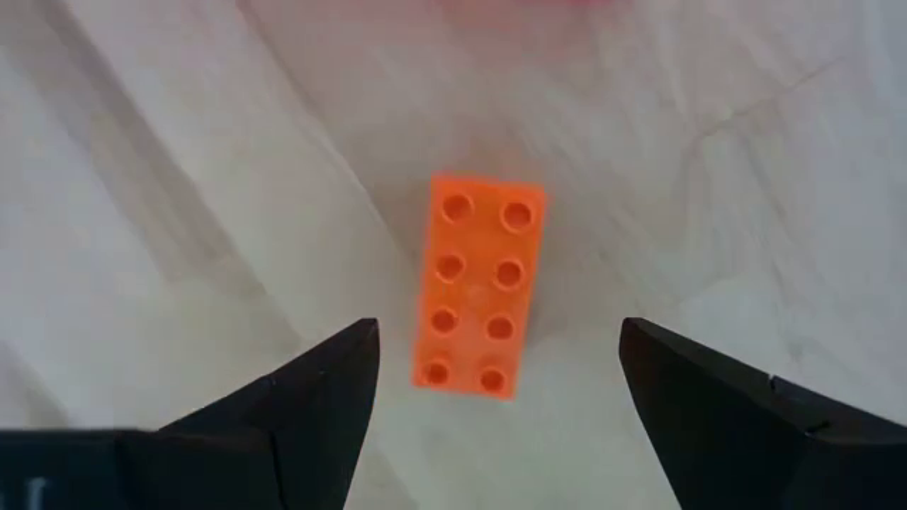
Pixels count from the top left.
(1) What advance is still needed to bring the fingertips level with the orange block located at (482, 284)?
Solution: about 22 millimeters
